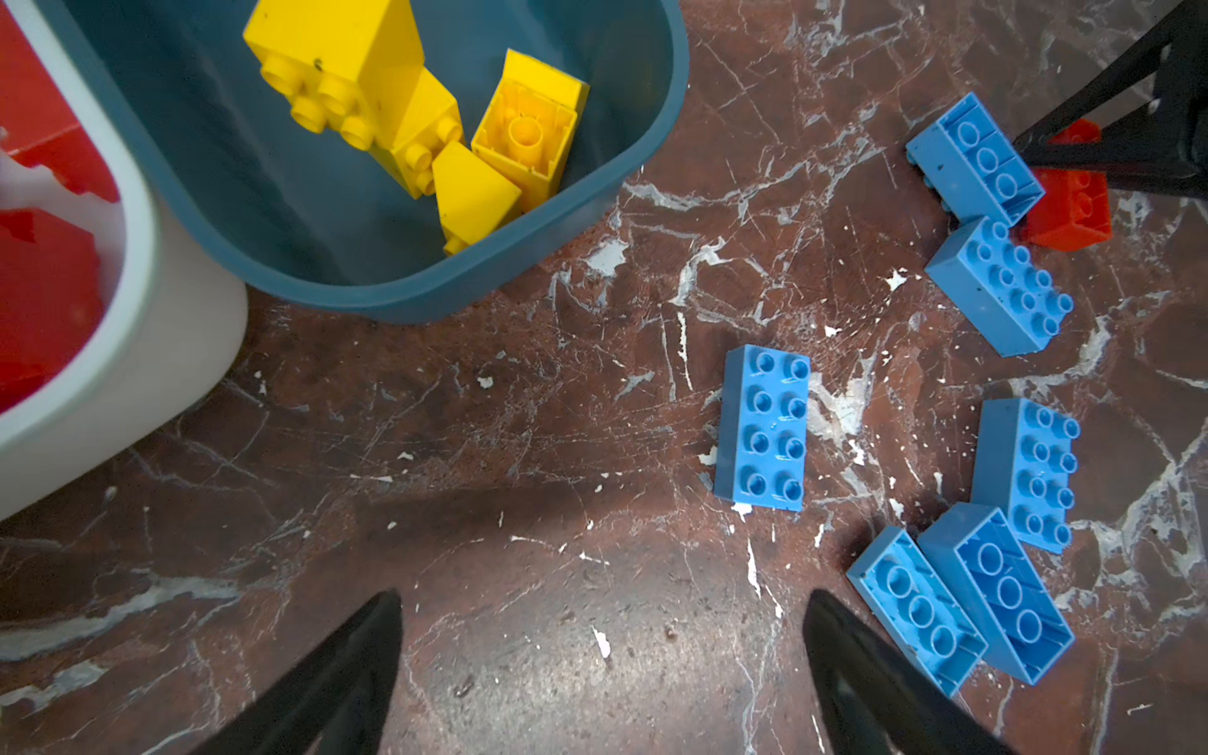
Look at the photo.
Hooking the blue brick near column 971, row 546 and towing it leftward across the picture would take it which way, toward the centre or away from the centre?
toward the centre
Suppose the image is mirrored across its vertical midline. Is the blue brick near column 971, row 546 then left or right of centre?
left
